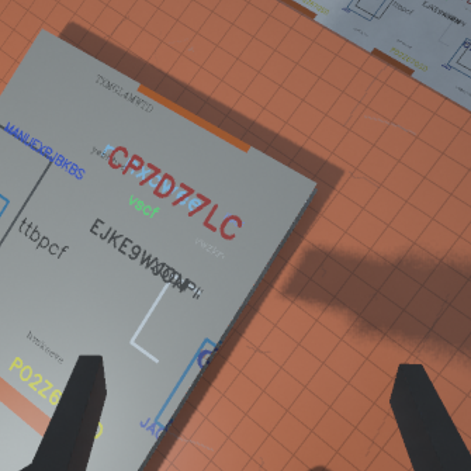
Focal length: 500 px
wrist cam: the surface at [350, 231] above or below the jaws' center line, how far
Answer:
Up by 0.012 m
Tell me how far the end effector's fingertips are from the book at [51, 280].
Answer:
About 0.111 m
From the wrist camera view, how far is the surface at [322, 193] from the fingertips?
Answer:
About 0.094 m
